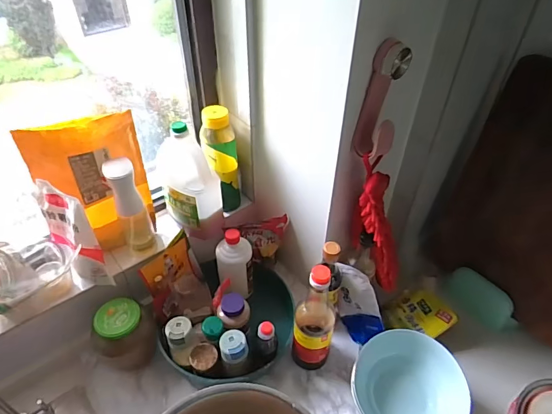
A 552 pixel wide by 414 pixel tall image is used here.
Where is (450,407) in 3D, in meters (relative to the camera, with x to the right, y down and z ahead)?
(0.308, 0.355, 0.690)

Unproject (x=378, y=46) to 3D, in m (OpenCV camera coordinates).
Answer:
(0.149, -0.233, 0.568)

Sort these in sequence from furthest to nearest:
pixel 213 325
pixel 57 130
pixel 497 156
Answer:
pixel 497 156
pixel 213 325
pixel 57 130

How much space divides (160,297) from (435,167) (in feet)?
2.083

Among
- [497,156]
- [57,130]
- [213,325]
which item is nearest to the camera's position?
[57,130]

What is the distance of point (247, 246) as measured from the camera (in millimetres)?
816

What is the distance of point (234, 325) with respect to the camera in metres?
0.758

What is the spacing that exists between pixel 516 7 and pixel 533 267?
52.4 cm

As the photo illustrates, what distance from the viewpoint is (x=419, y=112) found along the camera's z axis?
2.466ft

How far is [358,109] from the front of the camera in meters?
0.615

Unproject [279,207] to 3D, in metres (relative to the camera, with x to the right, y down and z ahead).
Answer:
(0.007, 0.002, 0.905)

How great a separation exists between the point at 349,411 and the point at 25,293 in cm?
62.8

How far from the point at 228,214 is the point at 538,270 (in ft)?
2.239

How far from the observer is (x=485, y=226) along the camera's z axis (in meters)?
0.895

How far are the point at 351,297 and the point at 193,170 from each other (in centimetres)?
42.1

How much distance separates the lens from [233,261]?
0.784m

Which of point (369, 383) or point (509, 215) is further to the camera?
point (509, 215)

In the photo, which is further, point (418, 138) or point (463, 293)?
point (463, 293)

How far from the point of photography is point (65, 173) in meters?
0.691

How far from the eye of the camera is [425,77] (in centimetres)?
70.8

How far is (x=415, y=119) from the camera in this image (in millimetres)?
763

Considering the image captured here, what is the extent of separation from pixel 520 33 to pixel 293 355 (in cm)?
75.5

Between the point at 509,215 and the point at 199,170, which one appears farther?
the point at 509,215
